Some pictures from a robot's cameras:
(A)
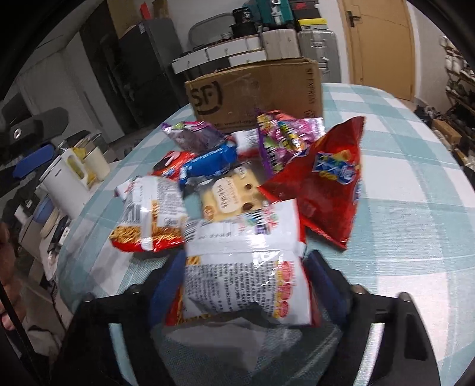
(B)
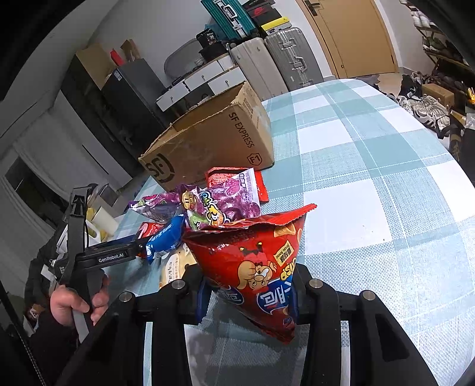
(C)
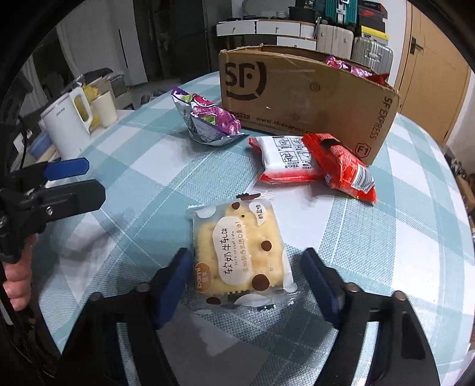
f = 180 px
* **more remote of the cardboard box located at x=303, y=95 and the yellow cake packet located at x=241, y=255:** cardboard box
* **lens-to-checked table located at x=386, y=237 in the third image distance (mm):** 141
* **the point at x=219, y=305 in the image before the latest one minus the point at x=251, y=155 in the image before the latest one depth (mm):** -94
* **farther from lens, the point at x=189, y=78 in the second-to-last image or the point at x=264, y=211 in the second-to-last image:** point at x=189, y=78 in the second-to-last image
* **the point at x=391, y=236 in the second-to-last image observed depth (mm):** 123
